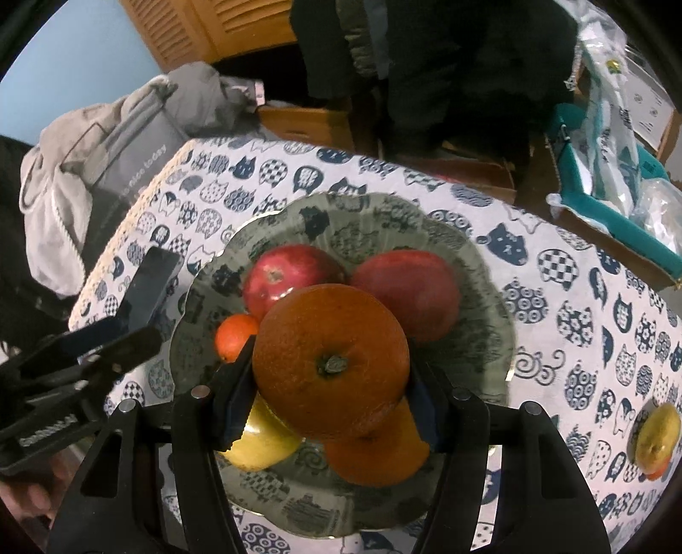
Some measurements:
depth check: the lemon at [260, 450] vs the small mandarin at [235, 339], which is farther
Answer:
The more distant is the small mandarin.
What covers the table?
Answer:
A white cloth with dark blue cat patterns
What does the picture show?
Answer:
A black gripper holds an orange citrus fruit above a scalloped glass dish of other fruit on a table with a patterned cloth.
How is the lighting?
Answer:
Dim indoor light, with a dark background
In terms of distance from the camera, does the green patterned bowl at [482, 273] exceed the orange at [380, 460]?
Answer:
Yes.
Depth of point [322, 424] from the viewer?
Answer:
Around 0.076 m.
